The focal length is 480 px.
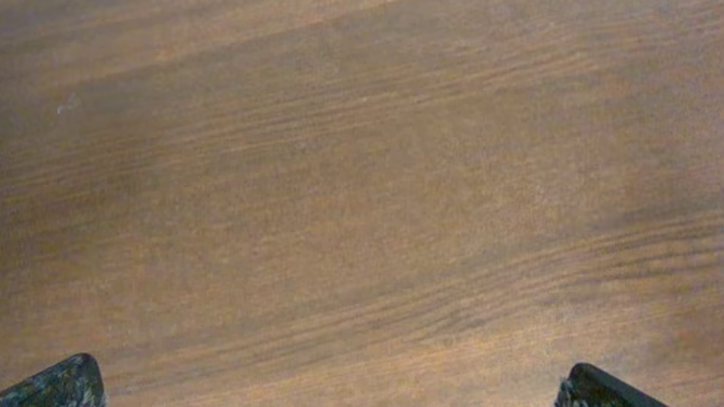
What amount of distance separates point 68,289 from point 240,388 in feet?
0.527

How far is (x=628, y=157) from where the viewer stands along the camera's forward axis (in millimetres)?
363

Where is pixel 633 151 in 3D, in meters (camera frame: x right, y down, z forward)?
(0.201, -0.038, 0.364)

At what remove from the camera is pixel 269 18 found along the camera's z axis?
42.4 centimetres

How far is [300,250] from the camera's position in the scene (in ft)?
1.183

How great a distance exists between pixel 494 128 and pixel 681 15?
179mm

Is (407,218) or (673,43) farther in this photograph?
(673,43)

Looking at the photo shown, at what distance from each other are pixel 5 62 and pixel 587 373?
0.534 m

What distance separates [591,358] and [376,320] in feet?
0.482

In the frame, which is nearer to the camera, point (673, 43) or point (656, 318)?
point (656, 318)

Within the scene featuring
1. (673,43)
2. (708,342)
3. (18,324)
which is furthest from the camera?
(673,43)

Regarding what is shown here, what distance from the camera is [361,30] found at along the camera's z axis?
1.356ft

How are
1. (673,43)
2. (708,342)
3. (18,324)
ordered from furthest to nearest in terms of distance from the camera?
(673,43)
(18,324)
(708,342)

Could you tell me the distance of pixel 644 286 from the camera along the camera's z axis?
0.335 m

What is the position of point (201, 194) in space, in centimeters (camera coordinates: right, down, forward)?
(-12.9, -0.7, 38.0)

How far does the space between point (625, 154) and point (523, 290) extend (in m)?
0.130

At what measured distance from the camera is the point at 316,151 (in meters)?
0.384

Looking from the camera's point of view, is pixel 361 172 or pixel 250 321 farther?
pixel 361 172

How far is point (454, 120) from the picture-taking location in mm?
382

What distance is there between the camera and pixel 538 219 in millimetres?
354

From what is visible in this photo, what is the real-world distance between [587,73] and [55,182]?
1.457 ft

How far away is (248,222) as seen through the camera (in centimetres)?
37.0

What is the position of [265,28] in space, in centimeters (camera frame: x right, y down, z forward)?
(-8.5, -15.3, 42.1)
